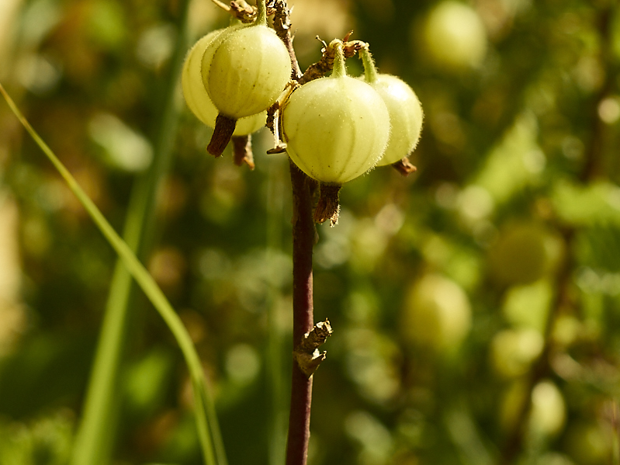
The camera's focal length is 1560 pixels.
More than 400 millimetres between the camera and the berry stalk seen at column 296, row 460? no
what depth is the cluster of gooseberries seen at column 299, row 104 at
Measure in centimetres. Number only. 21
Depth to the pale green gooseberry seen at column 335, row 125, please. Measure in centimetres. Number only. 20
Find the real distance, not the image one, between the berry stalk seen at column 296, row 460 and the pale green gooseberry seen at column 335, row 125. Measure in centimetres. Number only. 5
